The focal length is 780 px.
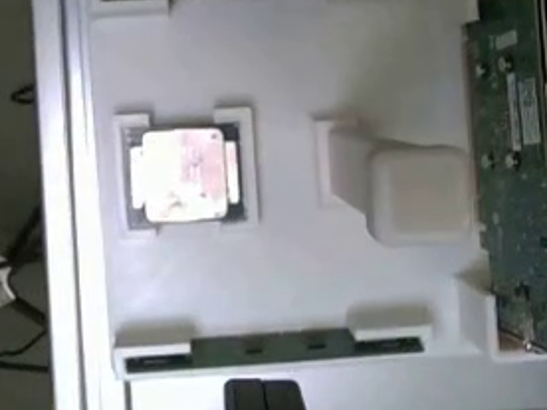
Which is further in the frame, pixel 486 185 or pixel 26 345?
pixel 26 345

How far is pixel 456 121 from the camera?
0.379 meters

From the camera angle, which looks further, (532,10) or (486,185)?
(486,185)

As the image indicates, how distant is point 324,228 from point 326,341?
52 millimetres

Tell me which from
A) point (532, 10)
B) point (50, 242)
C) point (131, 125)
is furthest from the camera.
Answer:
point (50, 242)

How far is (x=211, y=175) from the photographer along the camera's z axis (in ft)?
1.174

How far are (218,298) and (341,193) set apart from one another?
3.15 inches

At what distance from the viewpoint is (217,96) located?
366 millimetres

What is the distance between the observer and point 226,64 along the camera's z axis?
1.198ft

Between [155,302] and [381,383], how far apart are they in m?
0.117

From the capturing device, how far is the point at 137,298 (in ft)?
1.233

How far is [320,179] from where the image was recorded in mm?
375

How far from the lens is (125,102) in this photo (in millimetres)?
363

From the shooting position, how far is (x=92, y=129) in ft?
1.216

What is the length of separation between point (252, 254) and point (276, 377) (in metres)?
0.063

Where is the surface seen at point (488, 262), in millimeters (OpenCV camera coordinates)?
(96, 25, 367)

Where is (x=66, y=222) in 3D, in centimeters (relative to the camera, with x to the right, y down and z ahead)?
(-10.1, 0.9, 37.6)
